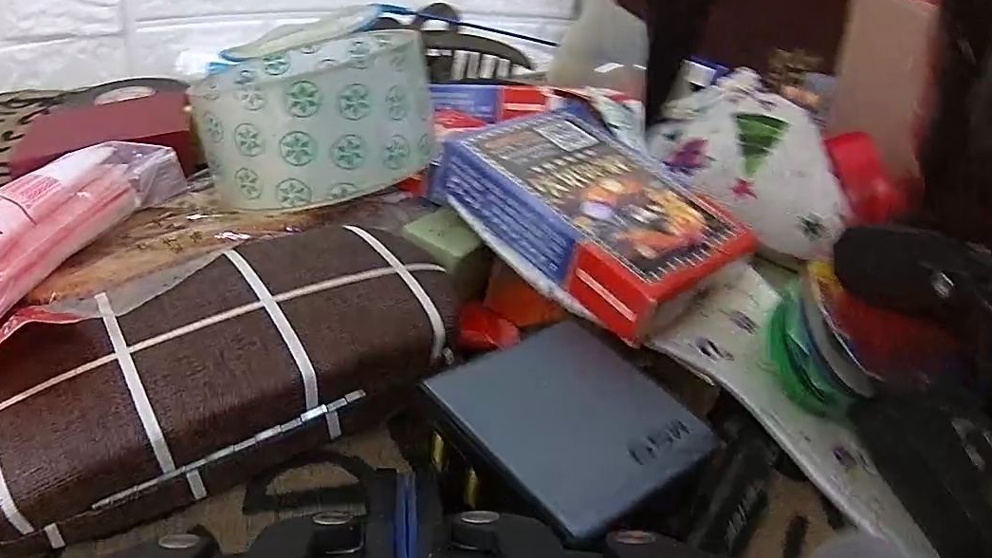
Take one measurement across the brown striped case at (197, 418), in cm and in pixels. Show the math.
Physical size ≈ 4.5 cm
Edges: (152, 299), (224, 488)
Apparent size = √((224 − 152)² + (488 − 299)²) = 202 px
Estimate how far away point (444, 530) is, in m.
0.110
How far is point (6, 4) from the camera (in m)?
0.368
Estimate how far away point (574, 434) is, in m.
0.137
